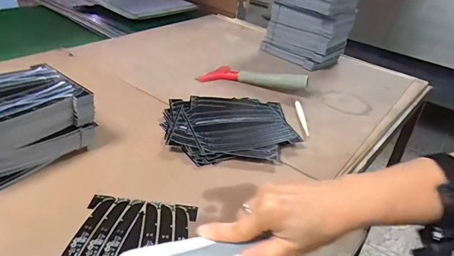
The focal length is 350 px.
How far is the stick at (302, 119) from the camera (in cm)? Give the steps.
Opposite edges: (296, 100), (308, 137)
Physical span ≈ 6.8 cm
Span in pixels = sqrt((308 - 296)^2 + (137 - 100)^2) = 39 px
Depth = focal length * physical span / span in pixels = 350 * 6.8 / 39 = 61.0 cm
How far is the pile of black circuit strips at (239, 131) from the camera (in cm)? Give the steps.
Opposite edges: (165, 143), (299, 135)
Physical span ≈ 21.5 cm
Span in pixels = sqrt((299 - 165)^2 + (143 - 135)^2) = 134 px
Depth = focal length * physical span / span in pixels = 350 * 21.5 / 134 = 56.2 cm
